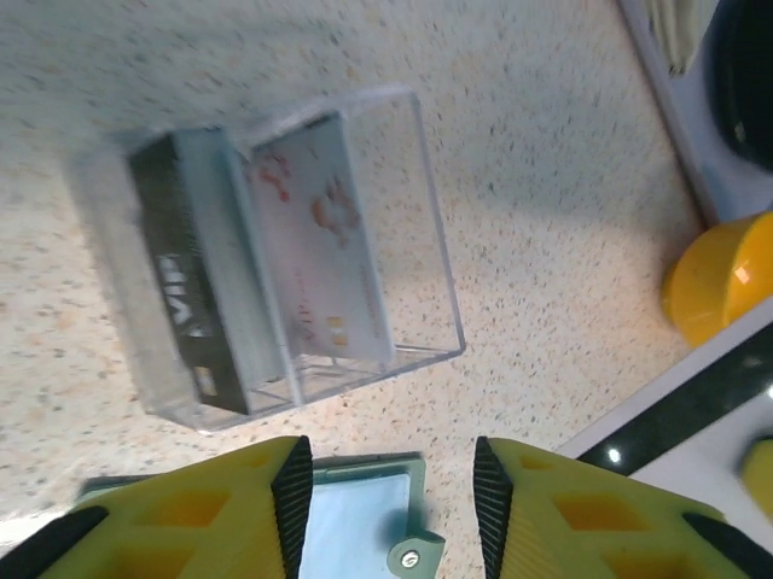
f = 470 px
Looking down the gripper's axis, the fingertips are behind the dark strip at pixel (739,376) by 3 cm.
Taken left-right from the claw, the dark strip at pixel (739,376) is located 9 cm right.
